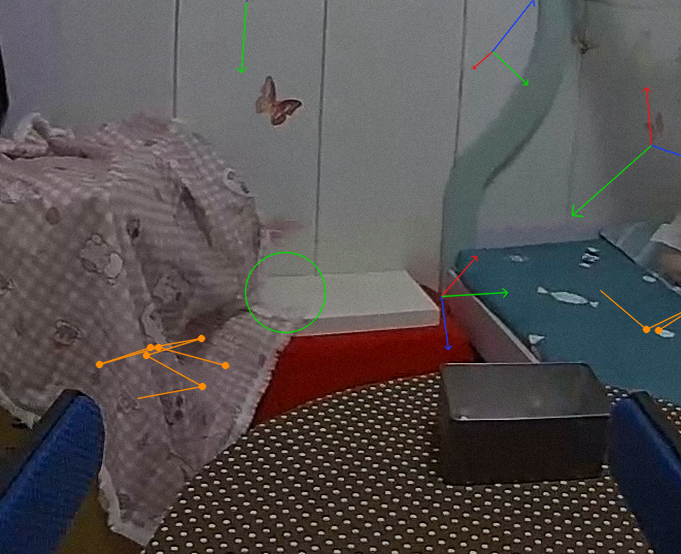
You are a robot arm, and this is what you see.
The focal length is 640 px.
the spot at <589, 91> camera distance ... 179.0 cm
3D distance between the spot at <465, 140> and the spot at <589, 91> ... 44.4 cm
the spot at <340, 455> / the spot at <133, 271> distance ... 55.8 cm
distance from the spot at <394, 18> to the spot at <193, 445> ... 121.1 cm
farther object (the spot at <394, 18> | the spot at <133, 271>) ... the spot at <394, 18>
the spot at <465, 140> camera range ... 178.7 cm
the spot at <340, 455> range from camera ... 54.9 cm
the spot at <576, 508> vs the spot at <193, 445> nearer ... the spot at <576, 508>
